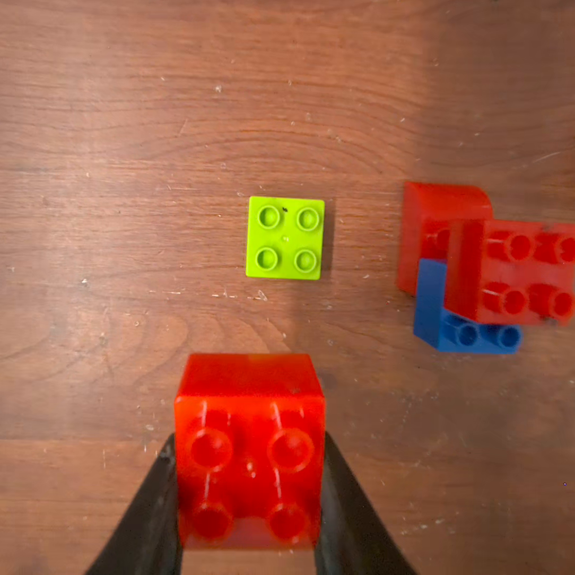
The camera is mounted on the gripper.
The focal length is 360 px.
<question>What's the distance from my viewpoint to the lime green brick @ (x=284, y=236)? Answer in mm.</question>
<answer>It's roughly 151 mm from the lens.</answer>
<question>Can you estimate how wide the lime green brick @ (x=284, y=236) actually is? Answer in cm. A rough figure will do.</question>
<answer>About 3 cm, judging by the image.</answer>
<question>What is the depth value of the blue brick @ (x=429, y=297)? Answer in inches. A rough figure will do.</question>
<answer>The depth is 6 in.</answer>
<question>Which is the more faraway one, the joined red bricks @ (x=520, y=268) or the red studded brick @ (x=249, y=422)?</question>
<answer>My answer is the joined red bricks.</answer>
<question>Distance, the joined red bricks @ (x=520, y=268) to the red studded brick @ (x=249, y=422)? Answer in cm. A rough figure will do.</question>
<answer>Estimated: 10 cm.</answer>
